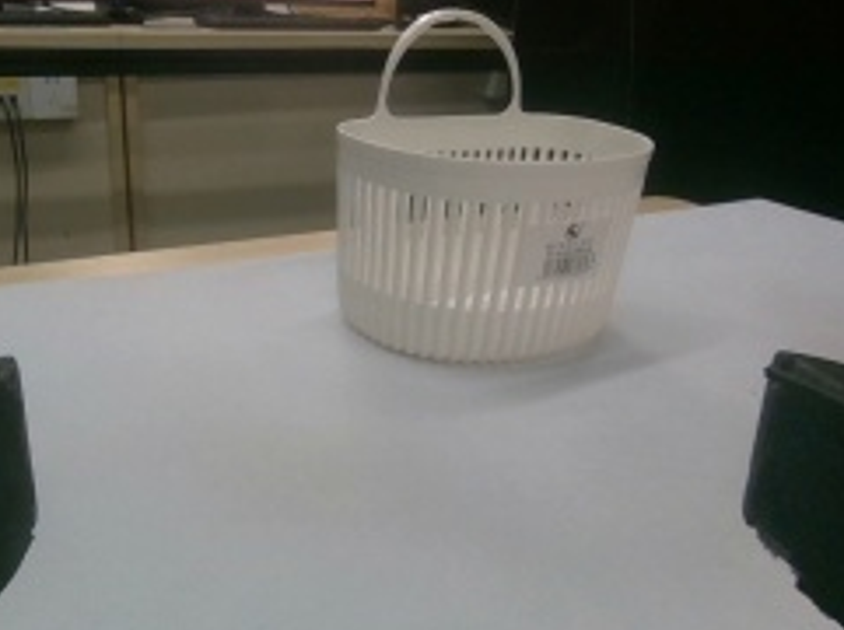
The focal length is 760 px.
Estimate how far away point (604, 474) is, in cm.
28.9
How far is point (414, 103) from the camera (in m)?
1.657
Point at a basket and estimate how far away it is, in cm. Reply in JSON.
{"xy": [488, 201], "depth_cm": 32.6}
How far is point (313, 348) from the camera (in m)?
0.378
